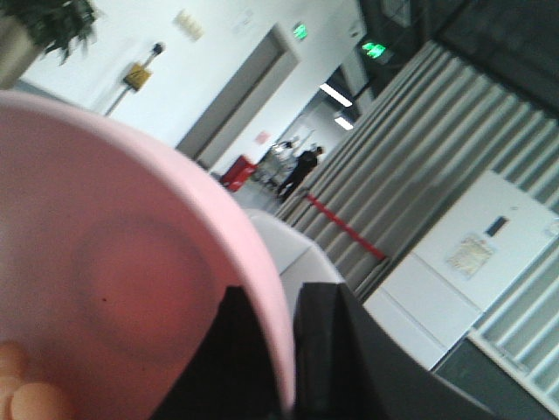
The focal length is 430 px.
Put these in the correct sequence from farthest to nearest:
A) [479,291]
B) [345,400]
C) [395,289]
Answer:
[395,289], [479,291], [345,400]

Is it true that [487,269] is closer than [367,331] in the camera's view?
No

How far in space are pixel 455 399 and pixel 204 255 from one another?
0.329ft

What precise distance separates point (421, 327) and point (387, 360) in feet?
7.282

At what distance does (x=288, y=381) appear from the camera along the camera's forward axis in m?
0.092

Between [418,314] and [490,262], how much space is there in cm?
42.4

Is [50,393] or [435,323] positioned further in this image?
[435,323]

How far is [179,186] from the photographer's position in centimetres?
9.5

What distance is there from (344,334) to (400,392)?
2.5cm

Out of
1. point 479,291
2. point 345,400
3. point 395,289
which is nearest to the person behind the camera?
point 345,400

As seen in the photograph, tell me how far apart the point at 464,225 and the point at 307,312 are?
221.5 cm

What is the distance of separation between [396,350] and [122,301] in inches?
4.48

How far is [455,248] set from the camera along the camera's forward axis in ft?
6.968

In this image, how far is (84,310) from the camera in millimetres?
162

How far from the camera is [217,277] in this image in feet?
0.508

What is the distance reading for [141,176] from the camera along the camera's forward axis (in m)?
0.141

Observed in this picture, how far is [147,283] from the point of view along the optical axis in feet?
0.531

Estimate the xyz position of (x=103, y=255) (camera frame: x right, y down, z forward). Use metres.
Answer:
(-0.067, 0.020, 0.162)

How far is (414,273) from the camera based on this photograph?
217.5 centimetres

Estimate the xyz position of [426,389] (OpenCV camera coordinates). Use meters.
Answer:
(0.025, 0.033, 0.075)

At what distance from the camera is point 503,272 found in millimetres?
2031

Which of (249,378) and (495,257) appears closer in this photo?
(249,378)

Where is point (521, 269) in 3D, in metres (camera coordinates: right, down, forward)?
(1.117, 0.321, 2.017)
